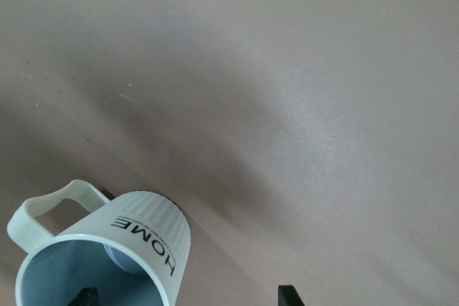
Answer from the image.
Q1. Is the cup at x=127, y=248 inside 0.03 m of the manipulator's finger tips?
(1) No
(2) Yes
A1. (1) No

